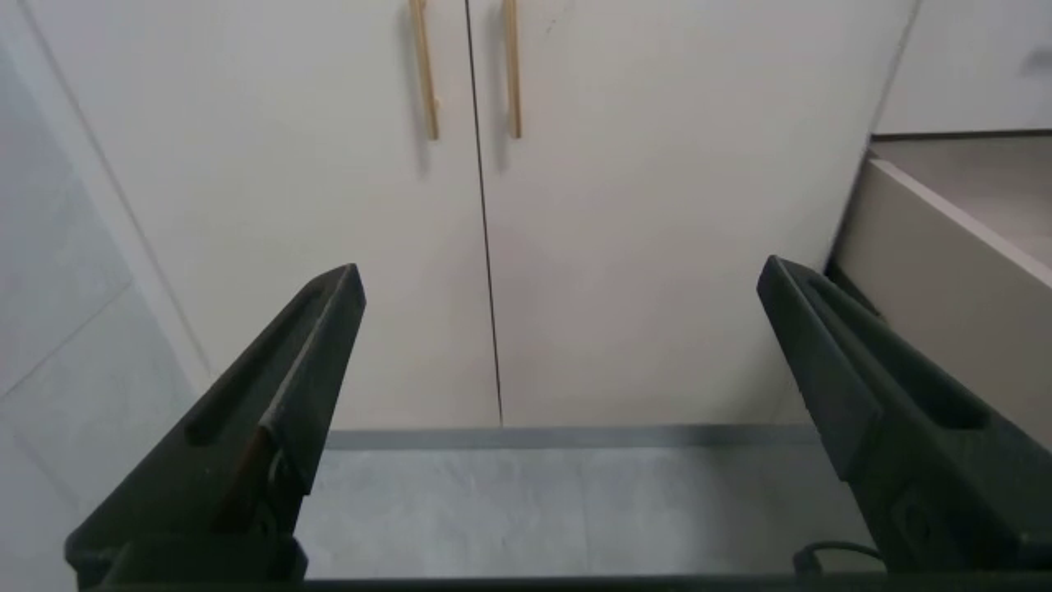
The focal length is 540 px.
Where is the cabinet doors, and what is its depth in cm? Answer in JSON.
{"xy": [656, 199], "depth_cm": 60.7}
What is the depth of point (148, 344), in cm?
66.8
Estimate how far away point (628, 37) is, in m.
0.502
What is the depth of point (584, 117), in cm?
54.7
